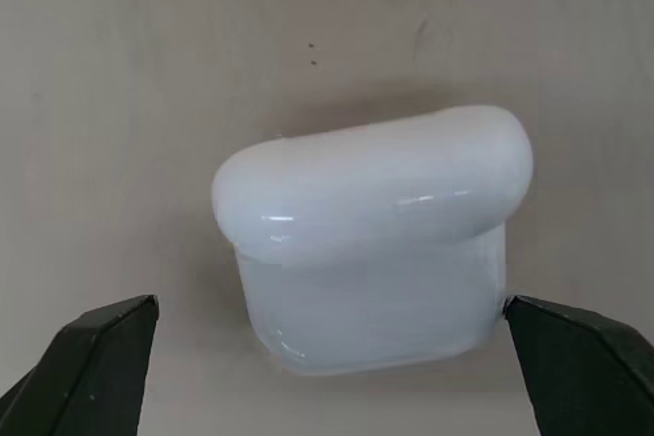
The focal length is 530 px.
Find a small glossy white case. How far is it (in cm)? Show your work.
Location: (366, 231)
Endpoints: (241, 270), (504, 223)
Apparent size = √((504 - 241)² + (270 - 223)²) = 267 px
Real size ≈ 4.2 cm
Depth = focal length · real size / apparent size = 530 · 4.2 / 267 = 8.3 cm
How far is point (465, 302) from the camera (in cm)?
9.3
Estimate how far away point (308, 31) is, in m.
0.091
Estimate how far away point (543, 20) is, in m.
0.089
